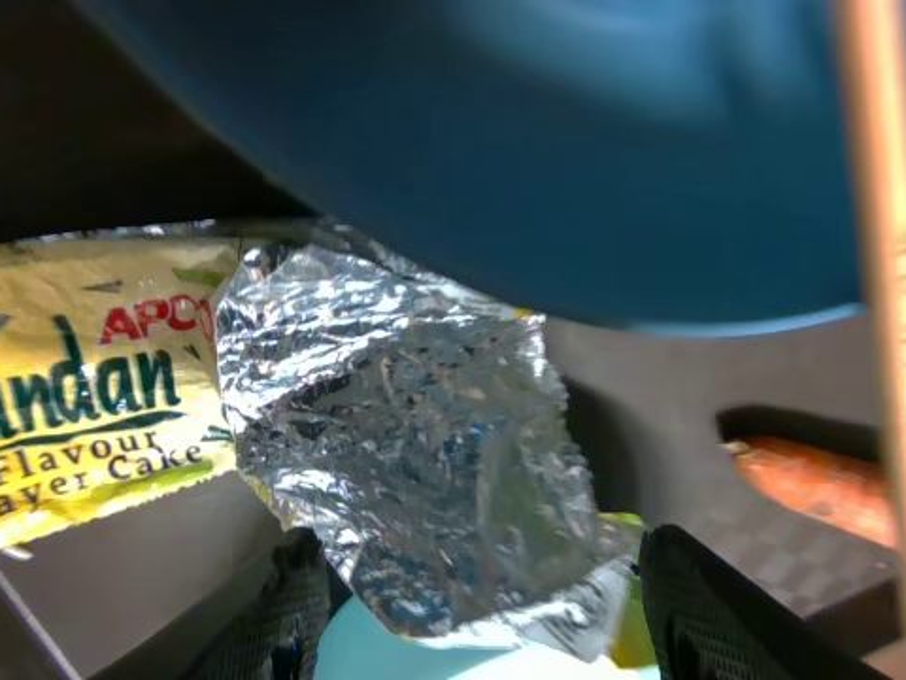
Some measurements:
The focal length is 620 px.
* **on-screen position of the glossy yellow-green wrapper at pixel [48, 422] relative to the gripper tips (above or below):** above
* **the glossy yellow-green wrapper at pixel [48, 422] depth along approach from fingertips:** 1.8 centimetres
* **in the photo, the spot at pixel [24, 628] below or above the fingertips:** below
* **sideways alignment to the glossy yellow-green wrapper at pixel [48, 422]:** 7.4 centimetres left
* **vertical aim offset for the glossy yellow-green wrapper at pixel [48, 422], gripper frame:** 1.3 centimetres up
